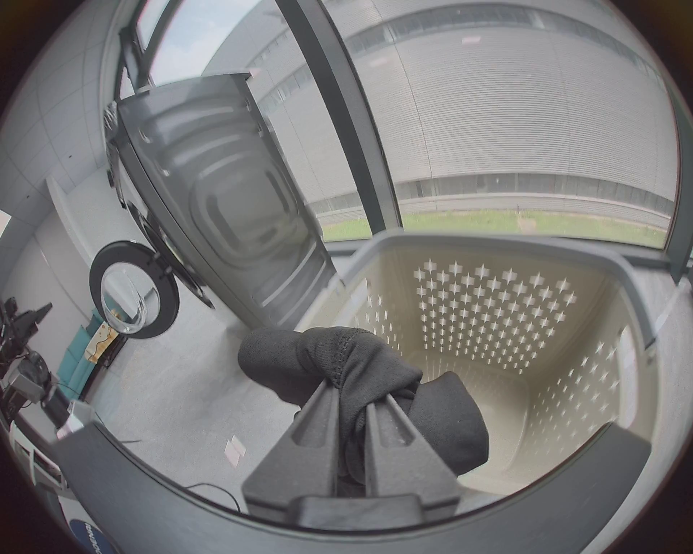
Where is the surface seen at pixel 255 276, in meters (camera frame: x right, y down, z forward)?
(-0.232, 0.000, 0.449)

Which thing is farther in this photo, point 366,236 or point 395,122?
point 366,236

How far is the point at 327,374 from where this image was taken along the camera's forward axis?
0.258 ft

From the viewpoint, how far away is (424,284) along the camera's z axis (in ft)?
1.040

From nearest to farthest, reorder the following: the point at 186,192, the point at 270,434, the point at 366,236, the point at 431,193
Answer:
the point at 186,192, the point at 270,434, the point at 431,193, the point at 366,236

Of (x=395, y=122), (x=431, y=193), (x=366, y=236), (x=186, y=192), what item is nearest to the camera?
(x=186, y=192)

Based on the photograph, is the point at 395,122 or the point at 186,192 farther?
the point at 395,122

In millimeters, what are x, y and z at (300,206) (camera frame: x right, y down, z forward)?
(-145, -224, 566)

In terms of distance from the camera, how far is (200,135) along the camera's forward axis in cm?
28.6

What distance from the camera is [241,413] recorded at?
493mm

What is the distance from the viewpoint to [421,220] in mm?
745

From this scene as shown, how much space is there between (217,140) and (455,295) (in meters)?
0.602

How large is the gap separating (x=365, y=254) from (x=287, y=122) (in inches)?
30.74

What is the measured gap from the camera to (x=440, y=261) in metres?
0.269

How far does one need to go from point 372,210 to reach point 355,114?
1.070ft

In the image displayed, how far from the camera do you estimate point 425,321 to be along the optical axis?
38.5 cm

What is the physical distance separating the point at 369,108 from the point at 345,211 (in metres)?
0.466

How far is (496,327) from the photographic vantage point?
27.9 centimetres

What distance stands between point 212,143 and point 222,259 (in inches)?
10.84

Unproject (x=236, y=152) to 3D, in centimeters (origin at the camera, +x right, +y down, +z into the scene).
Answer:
(-27.1, -30.7, 36.7)

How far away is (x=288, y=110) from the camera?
59.9cm

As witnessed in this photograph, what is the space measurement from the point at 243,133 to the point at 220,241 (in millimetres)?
292

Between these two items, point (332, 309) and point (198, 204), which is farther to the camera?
point (198, 204)
